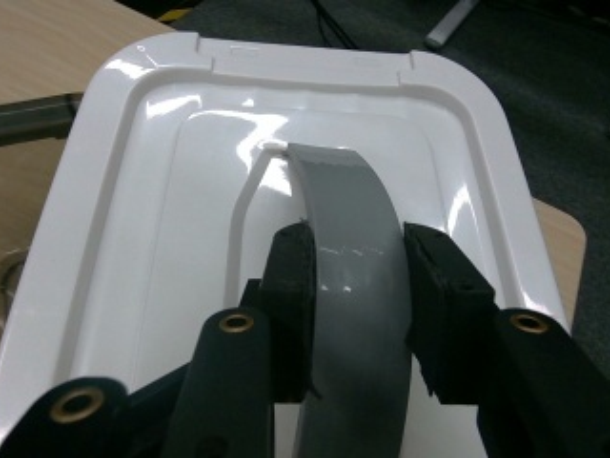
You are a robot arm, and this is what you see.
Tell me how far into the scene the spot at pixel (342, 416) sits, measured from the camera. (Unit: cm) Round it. The depth is 8 cm.
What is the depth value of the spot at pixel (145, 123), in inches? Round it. 7 in, roughly.
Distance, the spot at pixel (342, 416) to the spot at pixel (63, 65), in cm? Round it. I get 52 cm.
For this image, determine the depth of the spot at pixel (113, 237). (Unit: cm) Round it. 16 cm from the camera.
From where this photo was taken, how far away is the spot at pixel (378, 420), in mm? 84 mm, roughly.
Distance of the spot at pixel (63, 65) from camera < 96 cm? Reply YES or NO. YES.
